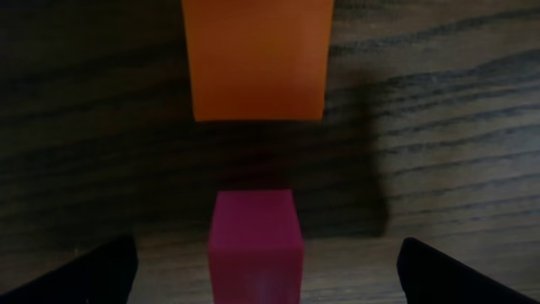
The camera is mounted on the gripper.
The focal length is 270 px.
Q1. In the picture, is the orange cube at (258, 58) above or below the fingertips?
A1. above

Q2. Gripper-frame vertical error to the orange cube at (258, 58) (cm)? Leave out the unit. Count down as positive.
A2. -6.8

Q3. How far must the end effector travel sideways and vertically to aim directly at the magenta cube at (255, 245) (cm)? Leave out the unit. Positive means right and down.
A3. -0.1, -2.2

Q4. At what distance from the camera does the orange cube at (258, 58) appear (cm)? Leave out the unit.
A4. 5.0

